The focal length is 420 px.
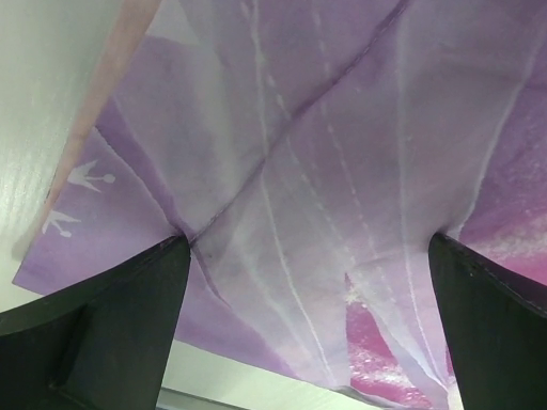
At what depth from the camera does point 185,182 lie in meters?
0.132

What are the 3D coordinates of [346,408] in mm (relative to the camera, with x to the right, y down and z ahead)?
(45, 126, 258)

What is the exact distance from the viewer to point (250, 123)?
0.113m

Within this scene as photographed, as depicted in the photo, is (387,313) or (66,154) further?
(387,313)

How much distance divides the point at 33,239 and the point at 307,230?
104 mm

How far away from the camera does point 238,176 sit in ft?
0.418

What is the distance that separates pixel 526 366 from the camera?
8.0 centimetres

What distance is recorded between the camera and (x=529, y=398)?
0.259ft

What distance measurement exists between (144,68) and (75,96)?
0.023 metres

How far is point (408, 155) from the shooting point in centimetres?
11.4

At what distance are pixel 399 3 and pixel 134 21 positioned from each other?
6.0 cm

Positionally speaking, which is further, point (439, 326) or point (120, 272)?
point (439, 326)

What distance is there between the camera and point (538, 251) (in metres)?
0.137

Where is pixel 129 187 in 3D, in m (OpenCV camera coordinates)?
(-0.046, -0.006, 0.136)

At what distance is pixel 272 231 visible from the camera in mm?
143

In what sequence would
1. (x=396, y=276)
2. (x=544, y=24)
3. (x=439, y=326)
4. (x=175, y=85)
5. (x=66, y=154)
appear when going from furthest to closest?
(x=439, y=326) → (x=396, y=276) → (x=66, y=154) → (x=175, y=85) → (x=544, y=24)

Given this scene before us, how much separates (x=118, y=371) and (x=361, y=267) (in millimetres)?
88

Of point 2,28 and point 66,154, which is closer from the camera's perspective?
point 2,28

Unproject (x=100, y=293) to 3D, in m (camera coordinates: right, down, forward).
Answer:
(-0.038, 0.020, 0.096)

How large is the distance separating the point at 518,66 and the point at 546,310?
0.180 feet

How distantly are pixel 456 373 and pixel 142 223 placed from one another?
4.41 inches

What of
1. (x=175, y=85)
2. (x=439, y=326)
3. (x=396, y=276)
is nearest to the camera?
(x=175, y=85)

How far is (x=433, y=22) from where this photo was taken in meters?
0.088
